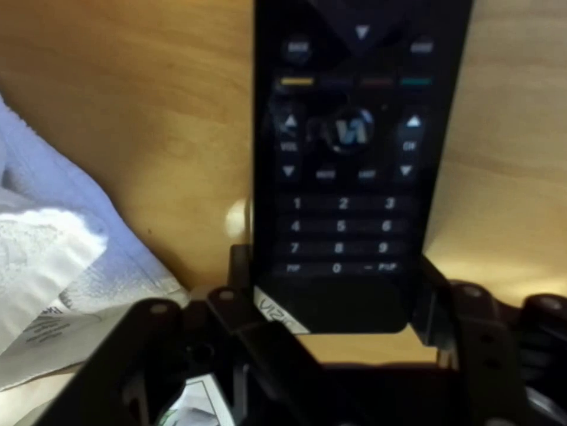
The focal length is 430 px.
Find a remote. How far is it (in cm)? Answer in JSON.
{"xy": [358, 57], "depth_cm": 11.3}
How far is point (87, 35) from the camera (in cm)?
15.2
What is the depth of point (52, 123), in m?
0.166
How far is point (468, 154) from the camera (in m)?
0.155
